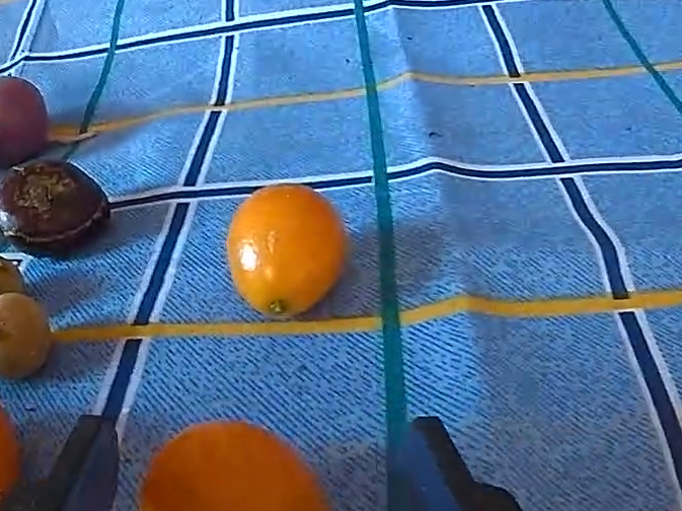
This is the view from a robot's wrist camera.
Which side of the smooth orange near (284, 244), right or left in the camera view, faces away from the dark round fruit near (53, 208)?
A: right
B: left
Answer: A: right
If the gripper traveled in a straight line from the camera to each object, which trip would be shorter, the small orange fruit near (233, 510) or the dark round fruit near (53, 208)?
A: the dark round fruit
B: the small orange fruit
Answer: B: the small orange fruit
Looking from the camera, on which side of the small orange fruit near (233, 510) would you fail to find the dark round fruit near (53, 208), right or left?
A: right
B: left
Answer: A: right
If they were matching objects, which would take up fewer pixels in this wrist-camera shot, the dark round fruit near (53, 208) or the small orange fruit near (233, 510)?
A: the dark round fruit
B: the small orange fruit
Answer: A: the dark round fruit
